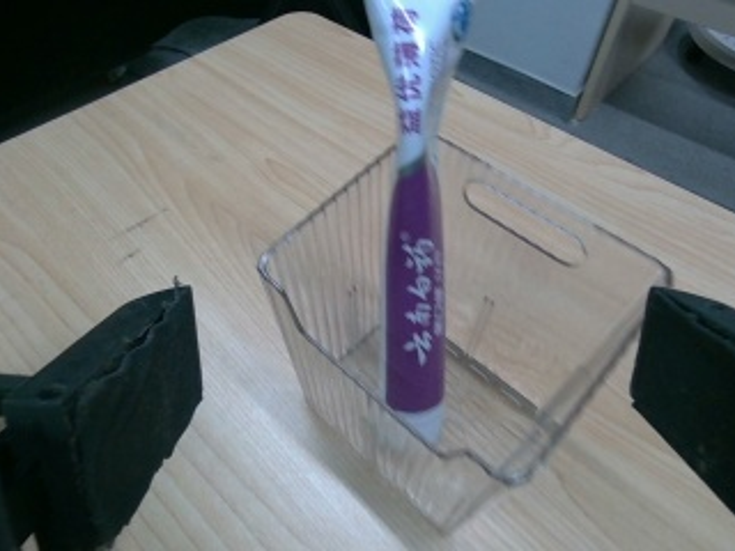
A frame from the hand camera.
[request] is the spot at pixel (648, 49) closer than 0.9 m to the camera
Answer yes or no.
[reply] no
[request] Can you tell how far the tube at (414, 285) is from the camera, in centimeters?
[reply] ~18.7 cm
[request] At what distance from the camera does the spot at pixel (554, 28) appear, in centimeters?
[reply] ~128.3 cm
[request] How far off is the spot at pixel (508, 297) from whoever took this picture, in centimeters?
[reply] ~22.1 cm
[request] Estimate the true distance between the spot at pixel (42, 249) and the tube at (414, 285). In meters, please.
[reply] ~0.257 m
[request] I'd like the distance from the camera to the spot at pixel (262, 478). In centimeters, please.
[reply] ~23.1 cm
